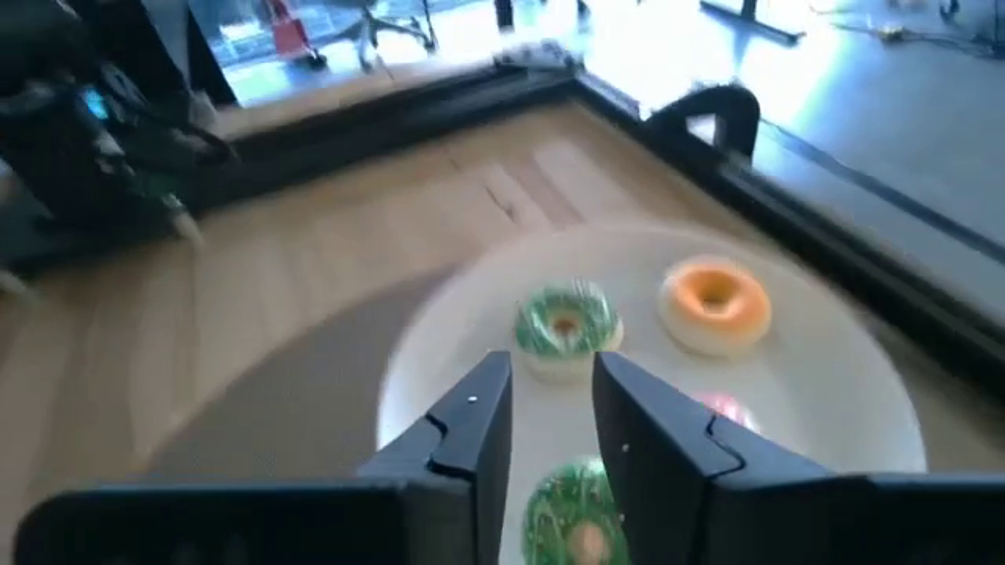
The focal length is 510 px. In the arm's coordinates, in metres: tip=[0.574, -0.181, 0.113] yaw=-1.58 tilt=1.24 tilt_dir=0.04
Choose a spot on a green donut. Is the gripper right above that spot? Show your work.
Green donut: pixel (573, 518)
Spot straight below the gripper: (578, 511)
Offset right in the picture ≈ -0.002 m
Offset up in the picture ≈ -0.001 m
Picture right, in the arm's axes = (cos(yaw), sin(yaw)) = (cos(-1.58), sin(-1.58)) = (-0.009, -1.000)
Picture up, in the arm's axes = (-sin(yaw), cos(yaw)) = (1.000, -0.009)
Move = offset right × picture right + offset up × picture up = -0.002 × (-0.009, -1.000) + (-0.001) × (1.000, -0.009) = (-0.001, 0.002) m
Target = tip + move = (0.574, -0.181) + (-0.001, 0.002) = (0.573, -0.179) m
Length of the move = √((-0.001)² + 0.002²) = 0.002 m
Lined up (within 0.02 m)? 0.002 < 0.02, so yes
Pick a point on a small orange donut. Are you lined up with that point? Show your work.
Small orange donut: pixel (715, 302)
Spot straight below the gripper: (578, 511)
Offset right in the picture ≈ 0.068 m
Offset up in the picture ≈ 0.094 m
Picture right, in the arm's axes = (cos(yaw), sin(yaw)) = (cos(-1.58), sin(-1.58)) = (-0.009, -1.000)
Picture up, in the arm's axes = (-sin(yaw), cos(yaw)) = (1.000, -0.009)
Move = offset right × picture right + offset up × picture up = 0.068 × (-0.009, -1.000) + 0.094 × (1.000, -0.009) = (0.093, -0.069) m
Target = tip + move = (0.574, -0.181) + (0.093, -0.069) = (0.667, -0.250) m
Length of the move = √(0.093² + (-0.069)²) = 0.116 m
Lined up (within 0.02 m)? 0.116 ≥ 0.02, so no
